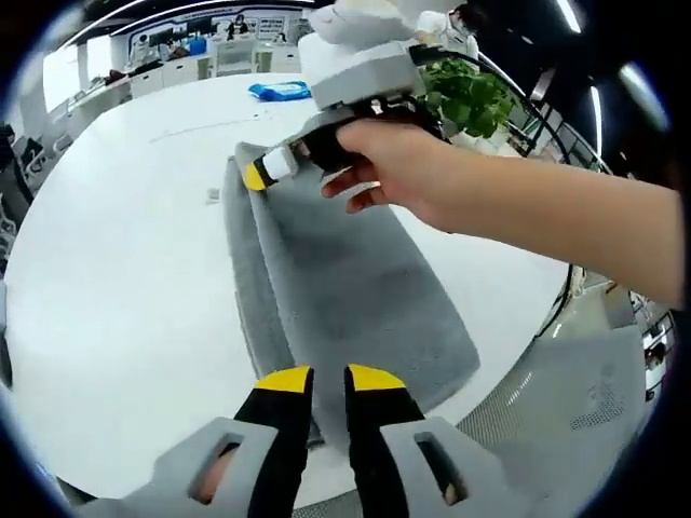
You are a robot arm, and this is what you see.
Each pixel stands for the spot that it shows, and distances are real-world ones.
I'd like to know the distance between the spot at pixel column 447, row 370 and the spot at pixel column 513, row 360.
~118 millimetres

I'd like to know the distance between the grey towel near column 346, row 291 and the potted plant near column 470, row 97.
~598 millimetres

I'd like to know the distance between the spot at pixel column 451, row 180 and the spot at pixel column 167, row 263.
~243 millimetres

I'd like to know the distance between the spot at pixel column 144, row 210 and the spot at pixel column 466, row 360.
~411 millimetres

